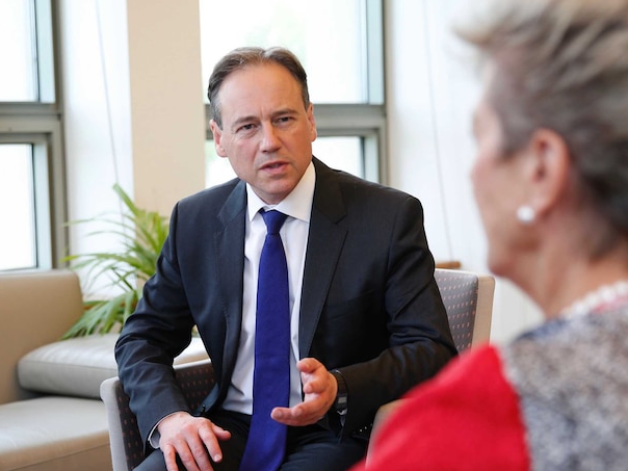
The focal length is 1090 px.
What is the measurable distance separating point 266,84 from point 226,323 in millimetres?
516

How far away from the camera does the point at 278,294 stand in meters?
2.25

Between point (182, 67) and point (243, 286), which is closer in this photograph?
point (243, 286)

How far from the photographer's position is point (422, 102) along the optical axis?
5277mm

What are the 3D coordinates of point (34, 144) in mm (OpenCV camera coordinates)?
(-1097, -360, 4340)

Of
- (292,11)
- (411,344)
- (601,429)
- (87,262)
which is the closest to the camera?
(601,429)

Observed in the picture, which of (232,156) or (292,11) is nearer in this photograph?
(232,156)

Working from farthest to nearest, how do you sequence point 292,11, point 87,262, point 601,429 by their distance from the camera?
point 292,11
point 87,262
point 601,429

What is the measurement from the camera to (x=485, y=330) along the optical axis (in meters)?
2.61

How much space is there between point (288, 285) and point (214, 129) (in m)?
0.43

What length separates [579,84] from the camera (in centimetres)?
95

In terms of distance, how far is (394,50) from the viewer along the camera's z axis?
537 centimetres

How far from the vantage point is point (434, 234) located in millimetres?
5268

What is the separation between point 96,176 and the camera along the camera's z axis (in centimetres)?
424

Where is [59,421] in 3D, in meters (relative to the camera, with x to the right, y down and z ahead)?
(-0.74, 0.54, 3.21)

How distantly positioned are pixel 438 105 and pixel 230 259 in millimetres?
3085

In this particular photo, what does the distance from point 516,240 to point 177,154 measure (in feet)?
10.8

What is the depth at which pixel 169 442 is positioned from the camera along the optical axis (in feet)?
6.94

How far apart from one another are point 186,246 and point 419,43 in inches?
123

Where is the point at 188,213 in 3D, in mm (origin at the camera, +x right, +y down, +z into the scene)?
(-277, -48, 2424)

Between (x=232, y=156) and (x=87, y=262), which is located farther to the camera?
(x=87, y=262)

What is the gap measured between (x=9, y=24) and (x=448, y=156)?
2.08 meters

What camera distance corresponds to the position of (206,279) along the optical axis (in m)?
2.35
